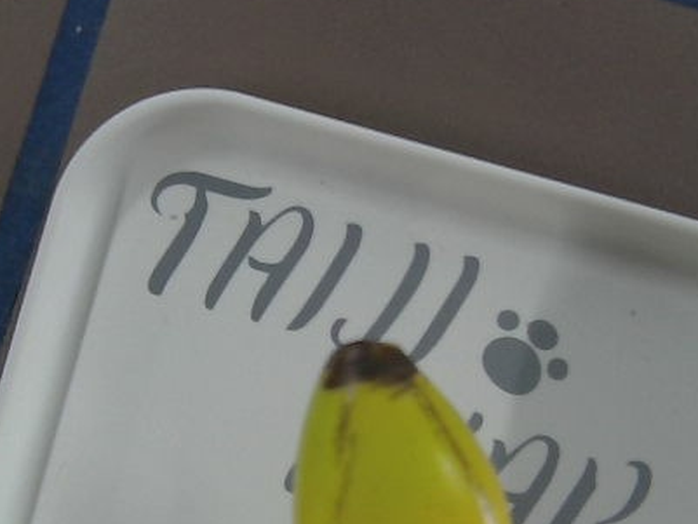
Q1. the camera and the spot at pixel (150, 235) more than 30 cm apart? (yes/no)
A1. no

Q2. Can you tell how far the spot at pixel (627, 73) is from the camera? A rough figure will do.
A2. 19 cm

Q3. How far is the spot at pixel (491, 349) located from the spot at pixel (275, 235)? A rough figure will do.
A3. 6 cm

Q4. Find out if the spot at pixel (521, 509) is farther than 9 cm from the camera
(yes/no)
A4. yes

